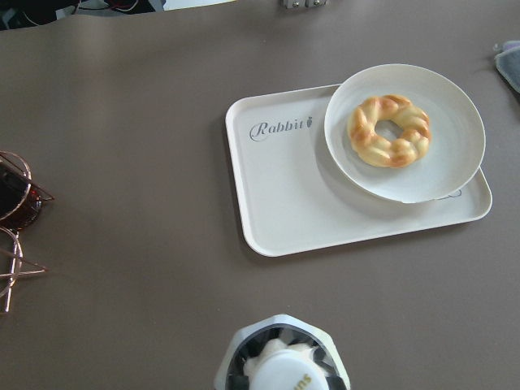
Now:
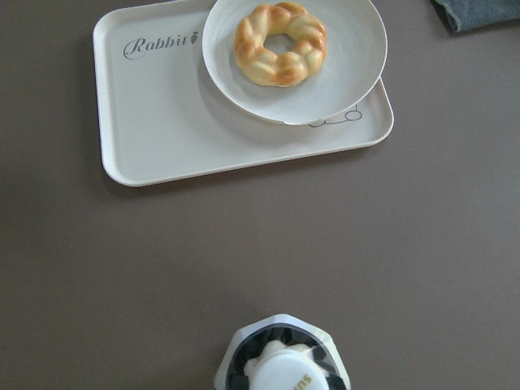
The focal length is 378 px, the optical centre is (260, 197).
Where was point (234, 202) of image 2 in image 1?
[358, 271]
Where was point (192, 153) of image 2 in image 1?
[318, 226]
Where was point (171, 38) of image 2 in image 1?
[289, 122]
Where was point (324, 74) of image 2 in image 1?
[427, 156]
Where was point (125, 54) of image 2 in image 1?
[251, 137]
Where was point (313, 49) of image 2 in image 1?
[421, 137]
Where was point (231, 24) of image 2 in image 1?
[342, 112]
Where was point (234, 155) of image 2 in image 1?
[354, 228]
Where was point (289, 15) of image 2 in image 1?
[397, 106]
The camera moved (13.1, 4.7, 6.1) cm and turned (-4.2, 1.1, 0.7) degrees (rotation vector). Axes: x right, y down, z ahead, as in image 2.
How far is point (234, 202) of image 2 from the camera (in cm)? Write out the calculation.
In image 1: (358, 271)
Lens distortion: small
With the camera's turn undone = (358, 271) rotated by (4.2, -1.1, -0.7) degrees = (350, 241)
Parallax in x = 350 − 234 = 116 px
Pixels from centre = 350 − 260 = 90 px
Depth = (focal length × move right − pixels from centre × move ahead) ÷ parallax = (378 × 13.1 − 90 × 6.1) ÷ 116 = (4951.8 − 549) ÷ 116 = 4402.8 ÷ 116 = 38.0 cm
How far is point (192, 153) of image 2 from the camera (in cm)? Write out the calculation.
In image 1: (318, 226)
Lens distortion: small
With the camera's turn undone = (318, 226) rotated by (4.2, -1.1, -0.7) degrees = (311, 198)
Parallax in x = 311 − 192 = 119 px
Pixels from centre = 311 − 260 = 51 px
Depth = (focal length × move right − pixels from centre × move ahead) ÷ parallax = (378 × 13.1 − 51 × 6.1) ÷ 119 = (4951.8 − 311.1) ÷ 119 = 4640.7 ÷ 119 = 39.0 cm
